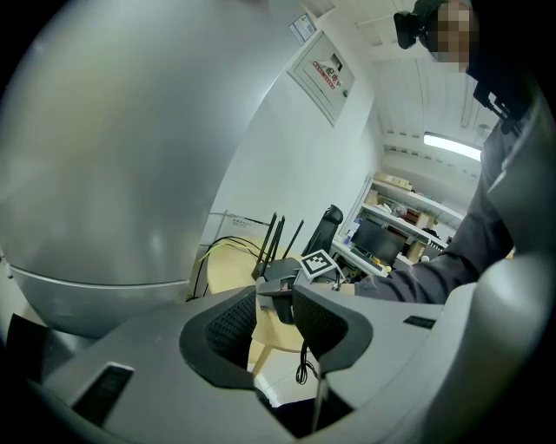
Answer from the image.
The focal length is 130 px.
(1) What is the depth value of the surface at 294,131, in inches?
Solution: 25.0
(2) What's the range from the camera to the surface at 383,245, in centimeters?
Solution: 139.4
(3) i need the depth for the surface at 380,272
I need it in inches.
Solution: 46.4
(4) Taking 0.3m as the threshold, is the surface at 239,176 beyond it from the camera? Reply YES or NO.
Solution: YES
